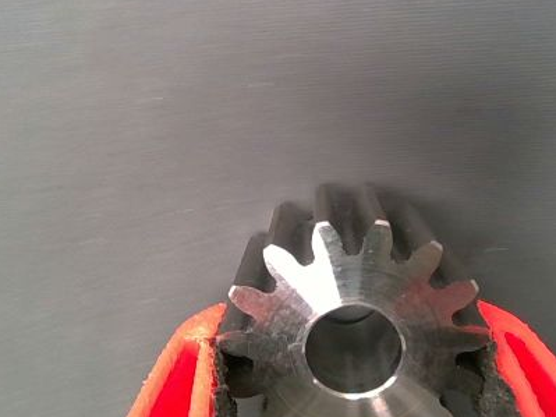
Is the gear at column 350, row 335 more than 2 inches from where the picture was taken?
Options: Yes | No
Yes
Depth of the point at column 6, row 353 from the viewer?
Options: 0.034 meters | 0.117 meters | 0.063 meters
0.117 meters
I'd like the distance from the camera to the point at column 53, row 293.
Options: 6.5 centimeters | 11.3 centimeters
11.3 centimeters
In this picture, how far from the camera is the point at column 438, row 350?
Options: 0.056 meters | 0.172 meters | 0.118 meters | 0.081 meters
0.081 meters
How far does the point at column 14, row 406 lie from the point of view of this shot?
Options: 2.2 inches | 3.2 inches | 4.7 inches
4.7 inches
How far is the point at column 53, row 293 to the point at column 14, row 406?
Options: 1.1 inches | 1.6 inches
1.1 inches
